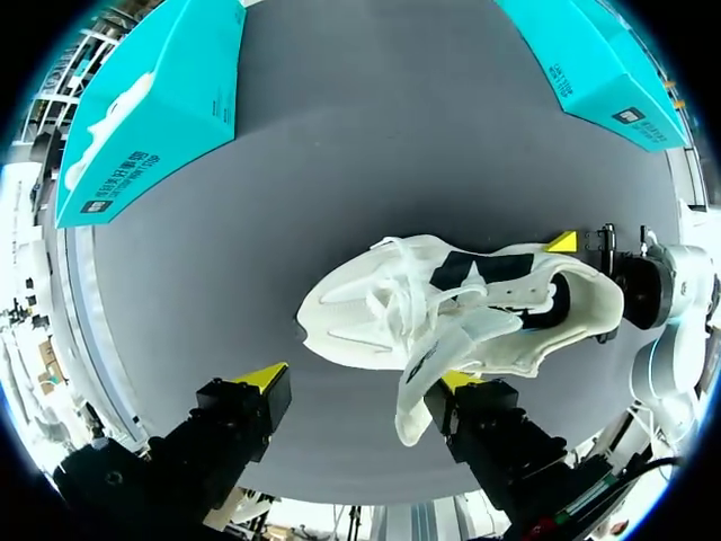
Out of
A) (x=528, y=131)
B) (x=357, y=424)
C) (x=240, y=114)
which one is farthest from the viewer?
(x=357, y=424)

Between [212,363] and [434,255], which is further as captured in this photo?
[212,363]

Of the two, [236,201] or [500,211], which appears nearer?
[500,211]

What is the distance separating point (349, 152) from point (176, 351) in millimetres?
372

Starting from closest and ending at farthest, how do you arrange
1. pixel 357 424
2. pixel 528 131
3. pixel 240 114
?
pixel 528 131
pixel 240 114
pixel 357 424

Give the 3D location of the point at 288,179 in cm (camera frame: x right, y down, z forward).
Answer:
(-7.1, -9.7, 22.0)

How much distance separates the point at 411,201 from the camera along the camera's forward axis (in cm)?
21.4

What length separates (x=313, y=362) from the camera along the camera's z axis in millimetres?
255

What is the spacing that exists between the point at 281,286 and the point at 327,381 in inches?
4.79

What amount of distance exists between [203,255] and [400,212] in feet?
0.761

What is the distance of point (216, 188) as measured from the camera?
0.228 m

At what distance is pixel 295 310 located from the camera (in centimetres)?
24.5

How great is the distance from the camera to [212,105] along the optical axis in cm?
16.1

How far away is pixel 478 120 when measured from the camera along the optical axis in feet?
0.621

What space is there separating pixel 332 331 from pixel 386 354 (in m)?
0.045

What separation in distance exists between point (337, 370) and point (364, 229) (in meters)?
0.156

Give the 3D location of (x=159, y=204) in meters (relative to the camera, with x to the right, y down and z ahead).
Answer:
(-0.283, -0.102, 0.238)

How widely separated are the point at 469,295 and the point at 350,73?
0.252 metres

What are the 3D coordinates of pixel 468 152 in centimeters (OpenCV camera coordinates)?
(11.0, -12.4, 19.9)

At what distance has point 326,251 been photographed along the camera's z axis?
0.756ft

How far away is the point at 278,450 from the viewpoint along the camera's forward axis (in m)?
0.297

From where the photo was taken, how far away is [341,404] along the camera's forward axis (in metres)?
0.263

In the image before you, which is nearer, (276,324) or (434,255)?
(434,255)
